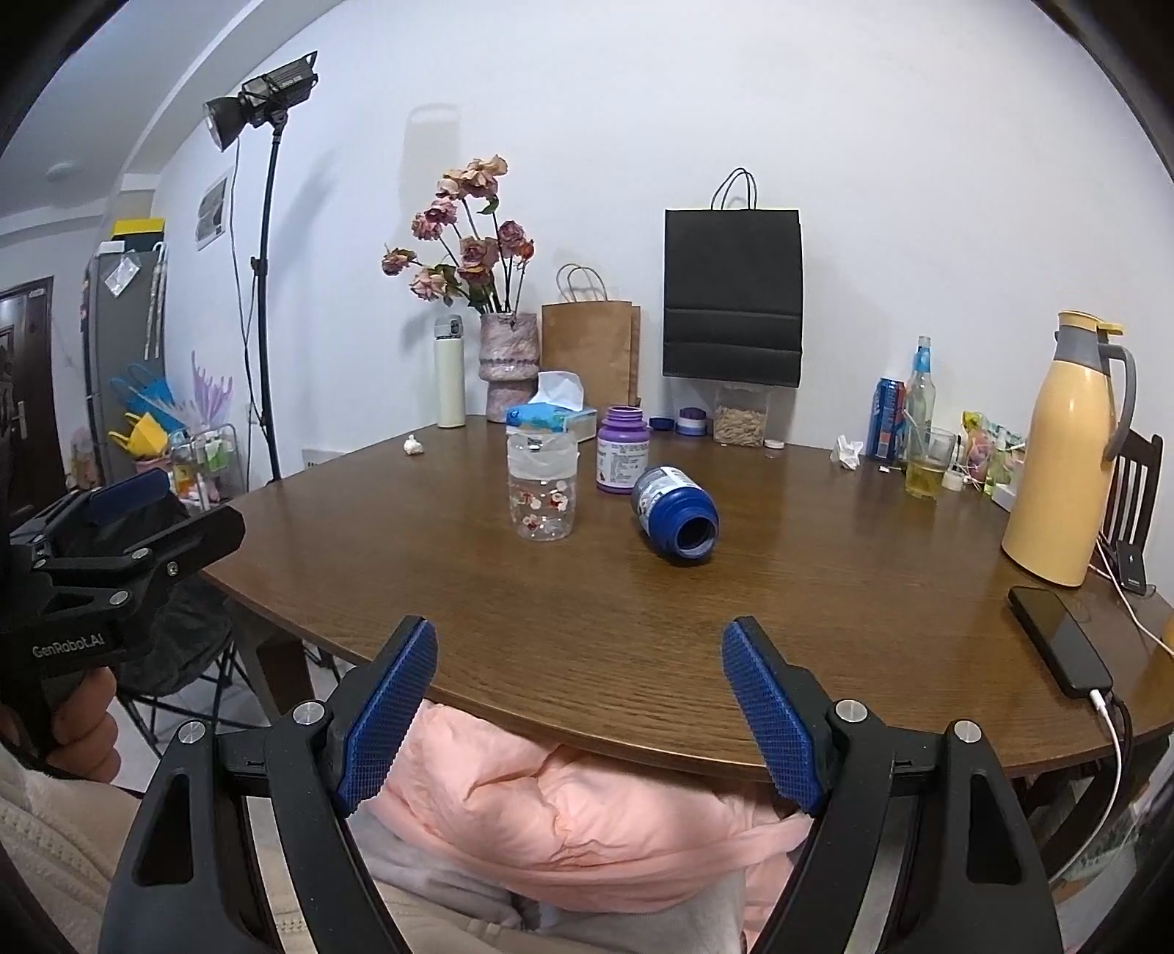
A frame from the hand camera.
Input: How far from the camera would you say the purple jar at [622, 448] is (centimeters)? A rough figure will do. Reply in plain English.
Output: In camera coordinates, the purple jar at [622, 448] has a depth of 52 cm.
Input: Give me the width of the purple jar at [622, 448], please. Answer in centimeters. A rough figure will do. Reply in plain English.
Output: The purple jar at [622, 448] measures 6 cm across.
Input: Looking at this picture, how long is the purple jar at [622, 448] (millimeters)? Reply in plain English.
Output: At full length, the purple jar at [622, 448] measures close to 105 mm.
